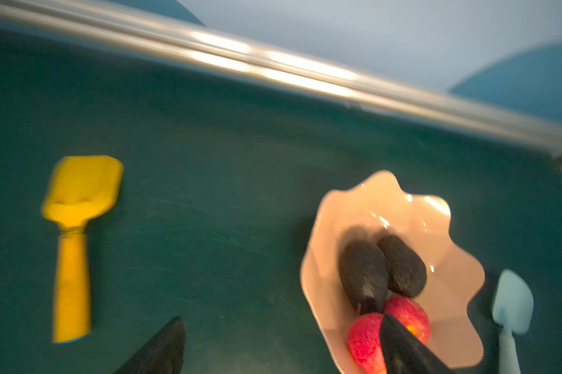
- Tell me how much farther the gripper must advance to line up with the bowl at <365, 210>. Give it in centimetres. No need to be exact. Leave out the unit.
= 19
- What's the left-right and up-down distance between where the gripper is pointing and the apple at <408, 312> in centimetres? No need to be exact. Leave out the unit. Positive means right and up.
= (14, -14)
- How deep is the avocado at <363, 265> relative to the fingertips, in the gripper's pointing direction in centimetres? No need to be exact. Leave out the unit.
= 12
